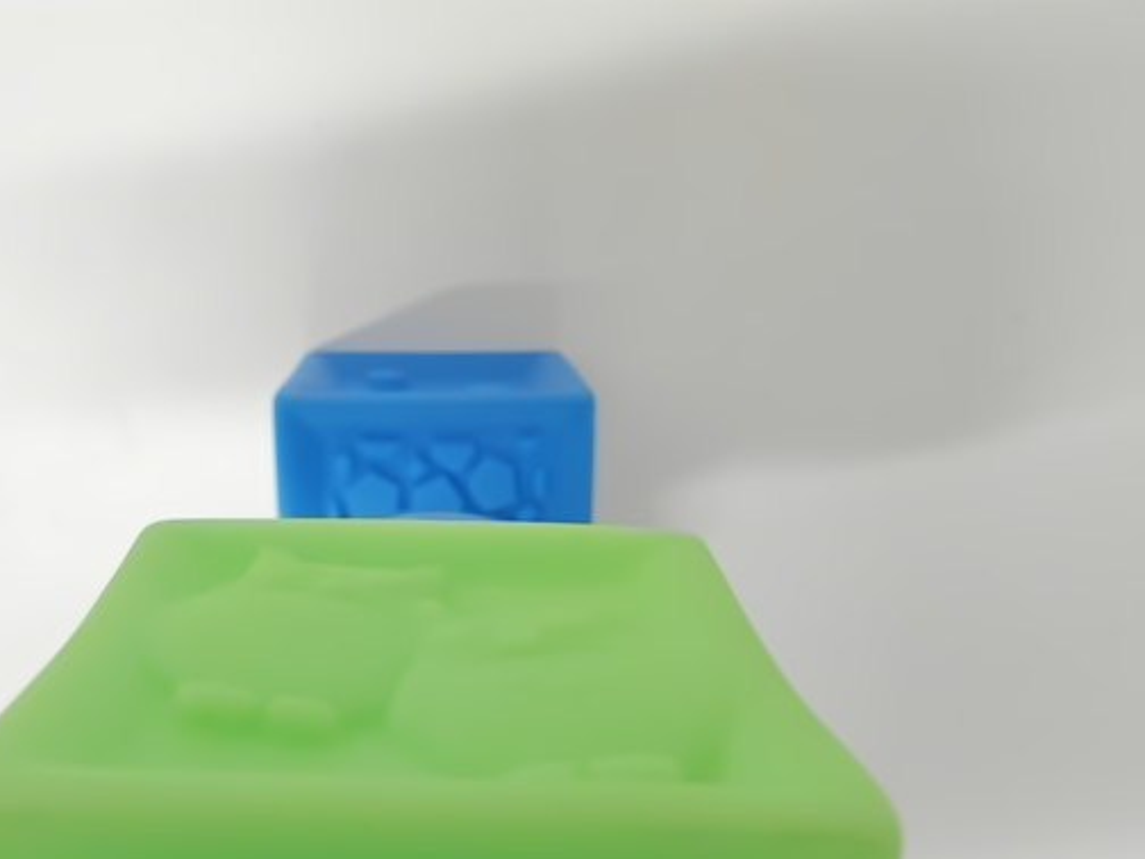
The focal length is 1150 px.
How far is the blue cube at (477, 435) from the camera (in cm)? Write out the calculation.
True size ≈ 5.4 cm
Edge pixels: (275, 433), (593, 437)
Apparent size = √((593 - 275)² + (437 - 433)²) = 318 px
Depth = focal length · true size / apparent size = 1150 · 5.4 / 318 = 19.5 cm
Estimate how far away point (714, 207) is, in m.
0.230
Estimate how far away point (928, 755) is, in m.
0.265
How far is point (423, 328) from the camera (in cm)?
23.8
